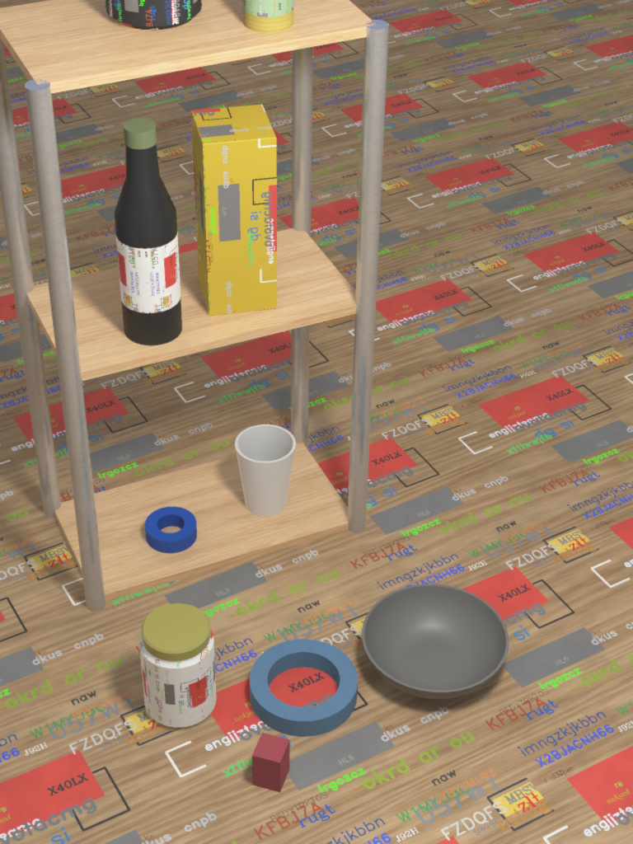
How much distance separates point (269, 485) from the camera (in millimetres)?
1729

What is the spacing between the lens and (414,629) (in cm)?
163.0

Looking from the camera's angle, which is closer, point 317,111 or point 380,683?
point 380,683

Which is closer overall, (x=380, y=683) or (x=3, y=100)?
(x=3, y=100)

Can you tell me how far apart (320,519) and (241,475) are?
108 mm

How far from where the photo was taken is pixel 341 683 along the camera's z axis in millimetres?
1547

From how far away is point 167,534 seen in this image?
5.621ft

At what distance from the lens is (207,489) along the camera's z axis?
1.804 meters

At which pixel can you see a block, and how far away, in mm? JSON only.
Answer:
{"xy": [270, 761], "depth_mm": 1442}

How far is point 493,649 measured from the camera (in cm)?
159.0

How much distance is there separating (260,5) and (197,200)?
9.60 inches

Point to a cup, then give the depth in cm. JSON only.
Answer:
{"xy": [265, 467], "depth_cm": 170.7}

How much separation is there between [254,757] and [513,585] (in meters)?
0.405

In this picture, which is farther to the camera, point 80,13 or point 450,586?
point 450,586

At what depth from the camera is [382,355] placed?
2042 millimetres

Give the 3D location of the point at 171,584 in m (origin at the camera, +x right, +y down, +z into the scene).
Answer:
(-0.165, 0.185, 1.691)

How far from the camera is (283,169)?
2.445 m

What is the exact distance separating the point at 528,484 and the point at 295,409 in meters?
0.303

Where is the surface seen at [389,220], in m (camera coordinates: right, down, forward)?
(0.114, -0.315, 2.323)
